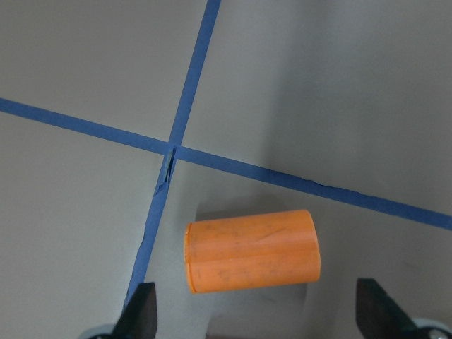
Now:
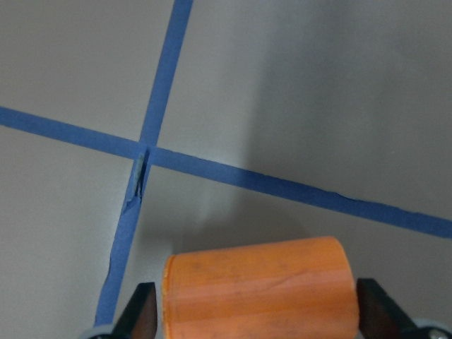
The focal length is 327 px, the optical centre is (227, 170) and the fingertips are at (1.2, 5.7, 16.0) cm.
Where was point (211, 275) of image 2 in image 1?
[218, 232]
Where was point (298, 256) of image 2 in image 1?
[279, 220]
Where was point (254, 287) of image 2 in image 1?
[248, 239]
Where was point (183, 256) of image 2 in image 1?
[199, 222]
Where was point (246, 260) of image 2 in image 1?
[243, 223]
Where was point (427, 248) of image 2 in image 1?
[379, 222]
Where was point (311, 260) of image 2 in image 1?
[288, 223]
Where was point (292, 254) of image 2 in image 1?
[275, 219]
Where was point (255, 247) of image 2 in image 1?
[251, 216]
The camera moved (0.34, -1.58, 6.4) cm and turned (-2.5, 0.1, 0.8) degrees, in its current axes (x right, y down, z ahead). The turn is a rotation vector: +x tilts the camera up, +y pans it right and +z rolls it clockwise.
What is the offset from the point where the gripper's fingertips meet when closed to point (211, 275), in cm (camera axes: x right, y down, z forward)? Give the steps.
Match in image 1: (218, 232)
Lens distortion: small
Corrected for the turn = (218, 232) rotated by (2.5, -0.1, -0.8) degrees = (218, 217)
Shift in y = 217 - 275 = -58 px
Pixels from centre = 217 - 170 = 47 px
Depth = (focal length · move down - pixels from centre · move ahead) / shift = (327 · (-1.58) - 47 · 6.4) / (-58) = (-516.66 - 300.8) / (-58) = -817.46 / (-58) = 14.1 cm
Right of the camera = (x - centre x) · depth / focal length = (211 - 227) · 14.1 / 327 = -0.7 cm
Down from the camera = (y - centre y) · depth / focal length = (275 - 170) · 14.1 / 327 = 4.5 cm
From the fingertips = (right, down, depth) - fingertips = (-0.7, 4.5, 14.1) - (1.2, 5.7, 16.0) = (-1.9, -1.2, -1.9) cm
Would closing now pinch that exact spot? maybe
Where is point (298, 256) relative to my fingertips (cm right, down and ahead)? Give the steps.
Match in image 1: (279, 220)
Lens distortion: small
Corrected for the turn = (279, 220) rotated by (2.5, -0.1, -0.8) degrees = (279, 205)
Shift in y = 205 - 256 = -51 px
Pixels from centre = 205 - 170 = 35 px
Depth = (focal length · move down - pixels from centre · move ahead) / shift = (327 · (-1.58) - 35 · 6.4) / (-51) = (-516.66 - 224) / (-51) = -740.66 / (-51) = 14.5 cm
Right of the camera = (x - centre x) · depth / focal length = (298 - 227) · 14.5 / 327 = 3.1 cm
Down from the camera = (y - centre y) · depth / focal length = (256 - 170) · 14.5 / 327 = 3.8 cm
From the fingertips = (right, down, depth) - fingertips = (3.1, 3.8, 14.5) - (1.2, 5.7, 16.0) = (1.9, -1.9, -1.5) cm
Would closing now pinch that exact spot? no
